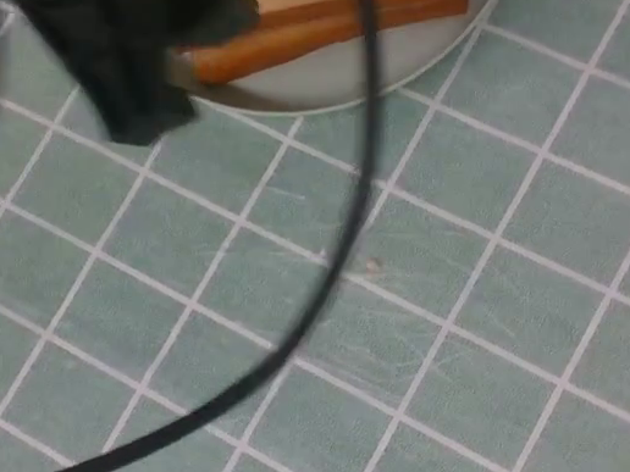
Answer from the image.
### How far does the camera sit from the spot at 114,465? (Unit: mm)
436 millimetres.

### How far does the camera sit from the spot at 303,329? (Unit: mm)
440 millimetres.

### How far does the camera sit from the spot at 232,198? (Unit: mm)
467 millimetres.

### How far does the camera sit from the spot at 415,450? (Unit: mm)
421 millimetres.

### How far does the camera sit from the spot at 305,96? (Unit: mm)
473 millimetres.

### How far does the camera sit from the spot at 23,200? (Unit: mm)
483 millimetres.

